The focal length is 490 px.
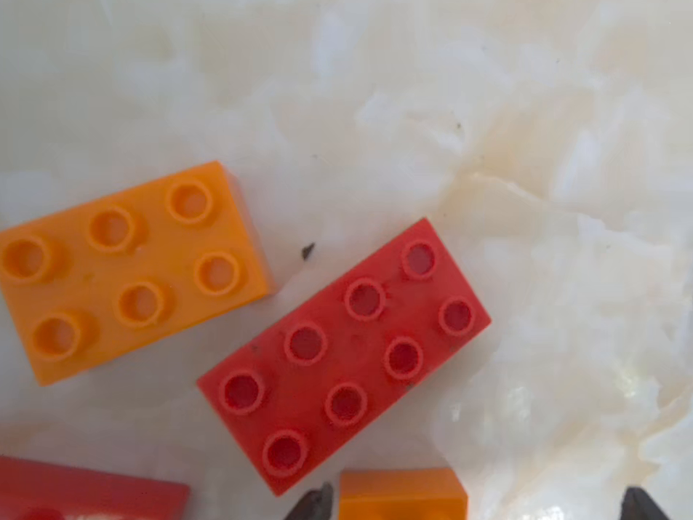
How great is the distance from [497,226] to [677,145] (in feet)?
0.231

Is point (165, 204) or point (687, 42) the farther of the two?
point (687, 42)

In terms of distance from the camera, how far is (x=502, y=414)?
0.140 metres

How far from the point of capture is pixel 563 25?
0.473 ft

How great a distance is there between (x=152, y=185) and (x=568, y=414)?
125 millimetres

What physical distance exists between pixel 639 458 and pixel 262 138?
14.4 cm

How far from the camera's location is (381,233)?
142 mm

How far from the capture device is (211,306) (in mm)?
122

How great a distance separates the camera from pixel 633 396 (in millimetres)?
139

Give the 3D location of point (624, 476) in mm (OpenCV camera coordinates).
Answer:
(86, 64, 138)

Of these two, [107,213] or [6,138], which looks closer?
[107,213]

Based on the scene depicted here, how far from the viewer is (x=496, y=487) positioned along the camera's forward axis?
139 mm

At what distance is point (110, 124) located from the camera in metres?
0.144

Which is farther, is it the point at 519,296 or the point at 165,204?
the point at 519,296

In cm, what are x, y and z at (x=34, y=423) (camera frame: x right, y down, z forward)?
(-7.0, 3.6, 14.1)

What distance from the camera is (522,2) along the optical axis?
0.474ft

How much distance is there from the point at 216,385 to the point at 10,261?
1.83 inches

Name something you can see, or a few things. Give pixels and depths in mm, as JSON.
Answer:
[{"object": "red brick", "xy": [345, 356], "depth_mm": 122}, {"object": "shorter orange brick", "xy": [126, 270], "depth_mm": 122}]
